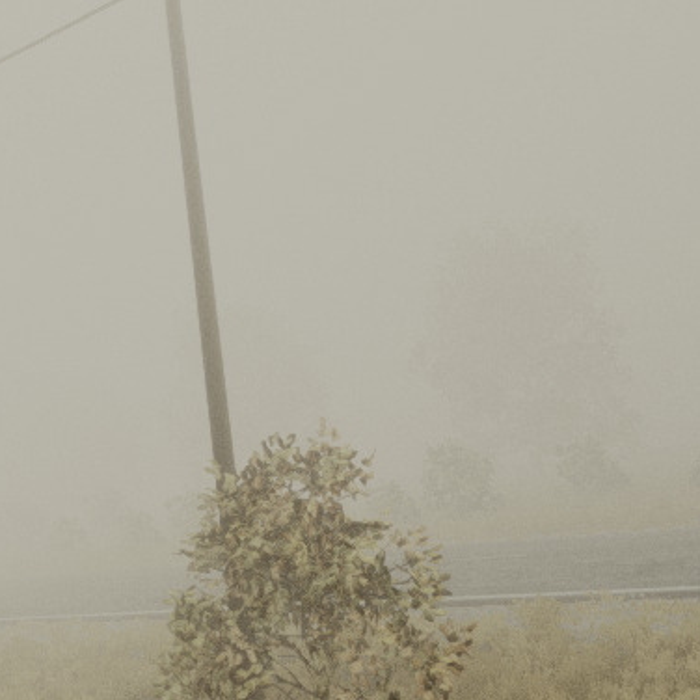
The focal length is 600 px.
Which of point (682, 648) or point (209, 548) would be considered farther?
point (682, 648)

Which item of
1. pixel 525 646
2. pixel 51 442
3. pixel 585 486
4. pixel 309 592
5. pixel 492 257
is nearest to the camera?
pixel 309 592

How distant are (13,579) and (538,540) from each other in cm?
1977

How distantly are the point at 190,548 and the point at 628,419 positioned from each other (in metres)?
30.6

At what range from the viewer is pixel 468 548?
17.9m

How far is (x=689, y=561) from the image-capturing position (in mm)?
13126

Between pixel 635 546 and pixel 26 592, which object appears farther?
pixel 26 592

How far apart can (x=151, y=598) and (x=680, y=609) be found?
12.3 metres

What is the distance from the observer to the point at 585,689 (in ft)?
24.7

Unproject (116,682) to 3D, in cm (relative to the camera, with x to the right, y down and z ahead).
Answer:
(-383, 541, 946)

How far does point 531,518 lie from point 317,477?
16128mm

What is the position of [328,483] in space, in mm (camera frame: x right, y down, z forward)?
(-289, 1607, 7163)

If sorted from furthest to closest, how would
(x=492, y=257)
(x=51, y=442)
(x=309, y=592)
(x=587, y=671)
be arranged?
(x=51, y=442) > (x=492, y=257) > (x=587, y=671) > (x=309, y=592)

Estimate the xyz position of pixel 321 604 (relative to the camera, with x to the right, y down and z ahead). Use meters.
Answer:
(-0.37, 2.98, 6.98)

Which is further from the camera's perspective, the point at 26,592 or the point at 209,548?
the point at 26,592

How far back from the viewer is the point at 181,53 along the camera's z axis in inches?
331

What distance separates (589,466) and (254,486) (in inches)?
1045

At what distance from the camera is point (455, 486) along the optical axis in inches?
1059
